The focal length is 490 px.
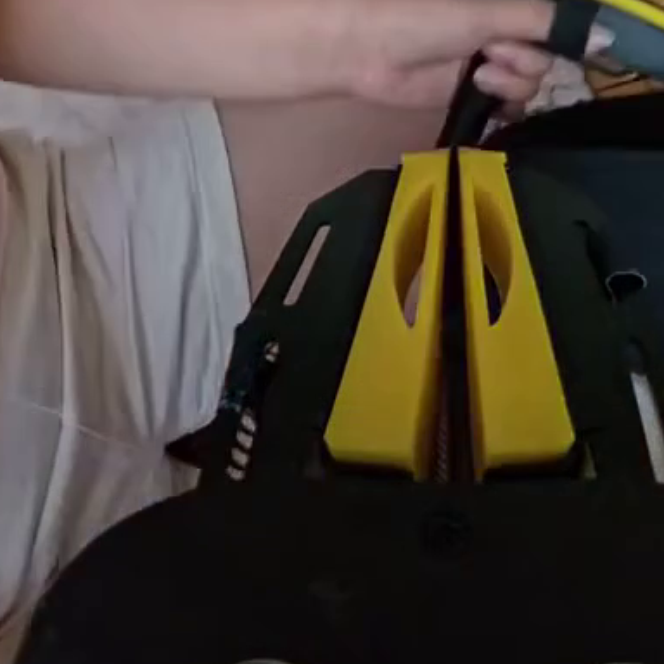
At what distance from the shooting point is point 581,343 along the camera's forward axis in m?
0.070

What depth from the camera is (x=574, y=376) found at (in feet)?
0.221

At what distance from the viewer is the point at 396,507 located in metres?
0.057

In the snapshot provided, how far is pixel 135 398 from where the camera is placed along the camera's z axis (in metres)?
0.312

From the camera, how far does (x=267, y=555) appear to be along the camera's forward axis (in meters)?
0.057

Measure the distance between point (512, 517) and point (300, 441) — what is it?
3.0 centimetres

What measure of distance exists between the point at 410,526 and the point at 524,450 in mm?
19

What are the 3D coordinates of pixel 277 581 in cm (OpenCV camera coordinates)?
(-0.7, 2.9, 5.5)

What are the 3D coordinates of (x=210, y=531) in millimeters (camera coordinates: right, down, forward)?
(-15, 25, 60)

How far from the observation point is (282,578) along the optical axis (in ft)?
0.181

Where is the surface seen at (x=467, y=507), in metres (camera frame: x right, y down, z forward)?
(0.015, 0.021, 0.056)

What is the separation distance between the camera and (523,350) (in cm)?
7.2

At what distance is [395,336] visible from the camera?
7.8cm

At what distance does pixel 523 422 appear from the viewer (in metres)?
0.066
